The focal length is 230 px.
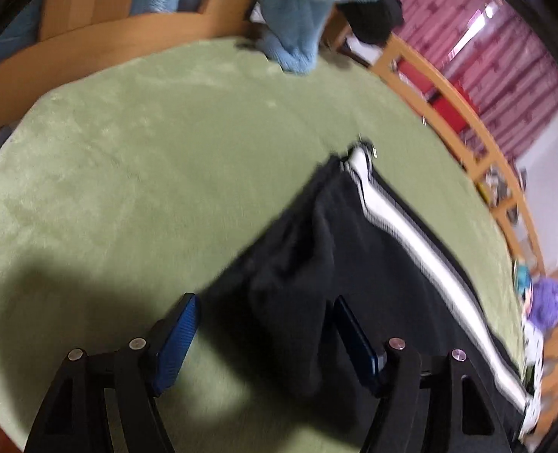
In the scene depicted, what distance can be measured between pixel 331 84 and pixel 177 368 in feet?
1.75

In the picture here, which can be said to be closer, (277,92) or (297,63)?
(277,92)

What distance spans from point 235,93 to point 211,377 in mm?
251

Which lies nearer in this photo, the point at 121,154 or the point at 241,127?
the point at 121,154

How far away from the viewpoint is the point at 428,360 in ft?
0.20

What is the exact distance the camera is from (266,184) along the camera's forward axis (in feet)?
0.54

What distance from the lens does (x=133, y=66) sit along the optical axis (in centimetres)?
16.7

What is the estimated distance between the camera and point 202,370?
0.09 m

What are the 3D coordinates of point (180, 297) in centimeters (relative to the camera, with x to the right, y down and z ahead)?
(-4.5, 3.3, 9.8)

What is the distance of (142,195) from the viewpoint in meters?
0.11

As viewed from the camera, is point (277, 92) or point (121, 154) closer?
point (121, 154)

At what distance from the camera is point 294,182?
0.18m

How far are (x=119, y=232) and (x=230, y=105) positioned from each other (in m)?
0.16

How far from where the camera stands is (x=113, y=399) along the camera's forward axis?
0.06 meters

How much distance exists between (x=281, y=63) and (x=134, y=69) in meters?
0.26

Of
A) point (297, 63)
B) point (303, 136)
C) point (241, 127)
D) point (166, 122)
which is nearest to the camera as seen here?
point (166, 122)

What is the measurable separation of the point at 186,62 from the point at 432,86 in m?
2.15

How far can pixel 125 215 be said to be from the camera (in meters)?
0.10

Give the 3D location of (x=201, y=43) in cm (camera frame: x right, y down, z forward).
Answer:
(-11.3, -28.3, 26.0)

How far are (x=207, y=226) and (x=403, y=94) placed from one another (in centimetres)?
102.8

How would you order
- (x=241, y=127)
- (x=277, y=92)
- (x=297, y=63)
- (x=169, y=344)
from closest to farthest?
(x=169, y=344)
(x=241, y=127)
(x=277, y=92)
(x=297, y=63)

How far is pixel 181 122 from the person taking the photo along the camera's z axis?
0.16 m

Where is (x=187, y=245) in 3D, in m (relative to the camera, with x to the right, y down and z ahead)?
(-0.047, 0.009, 0.113)
